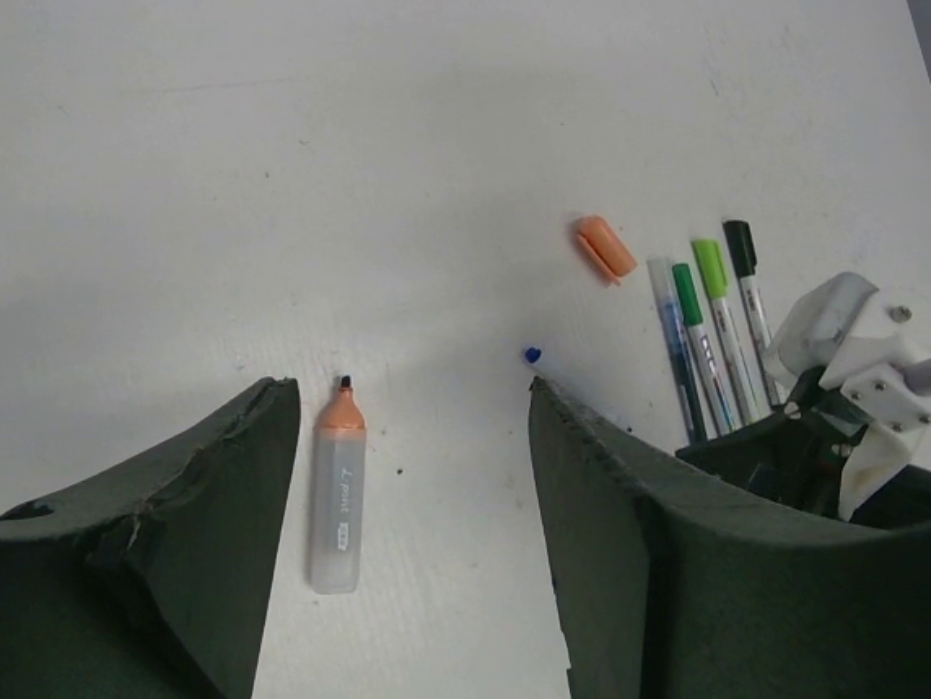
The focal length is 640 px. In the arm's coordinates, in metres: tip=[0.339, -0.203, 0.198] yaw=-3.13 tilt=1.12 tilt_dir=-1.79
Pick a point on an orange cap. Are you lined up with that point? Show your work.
Orange cap: pixel (596, 235)
Where the gripper would land, going straight down: (260, 414)
Offset right in the picture ≈ 0.192 m
Offset up in the picture ≈ 0.109 m
Picture right, in the arm's axes = (cos(yaw), sin(yaw)) = (cos(-3.13), sin(-3.13)) = (-1.000, -0.012)
Picture up, in the arm's axes = (-sin(yaw), cos(yaw)) = (0.012, -1.000)
Move = offset right · picture right + offset up · picture up = 0.192 · (-1.000, -0.012) + 0.109 · (0.012, -1.000) = (-0.191, -0.111) m
Target = tip + move = (0.339, -0.203) + (-0.191, -0.111) = (0.148, -0.314) m
Length of the move = √((-0.191)² + (-0.111)²) = 0.221 m
Lined up (within 0.02 m)? 0.221 ≥ 0.02, so no
